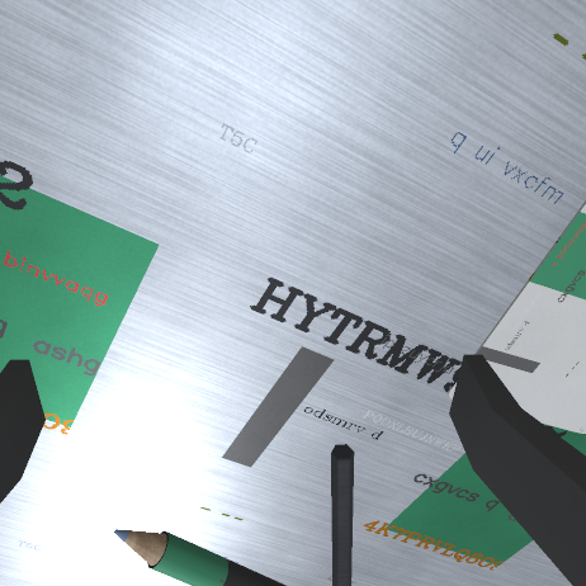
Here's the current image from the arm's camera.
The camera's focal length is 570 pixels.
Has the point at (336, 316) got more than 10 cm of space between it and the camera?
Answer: yes
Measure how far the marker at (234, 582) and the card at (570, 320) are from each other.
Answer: 15.1 cm
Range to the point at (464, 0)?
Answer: 11.7 cm
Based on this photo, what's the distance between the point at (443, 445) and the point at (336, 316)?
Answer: 6.7 cm
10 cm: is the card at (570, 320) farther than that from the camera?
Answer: yes
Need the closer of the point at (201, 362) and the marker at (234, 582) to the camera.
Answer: the point at (201, 362)
